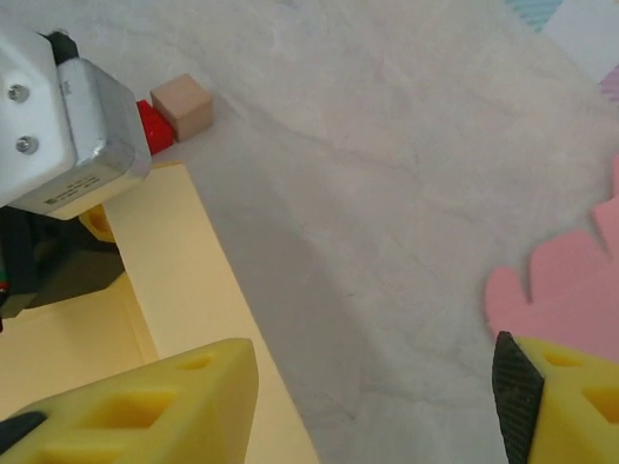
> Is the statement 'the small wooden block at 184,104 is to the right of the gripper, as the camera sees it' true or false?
false
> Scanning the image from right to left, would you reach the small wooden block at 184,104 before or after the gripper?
after
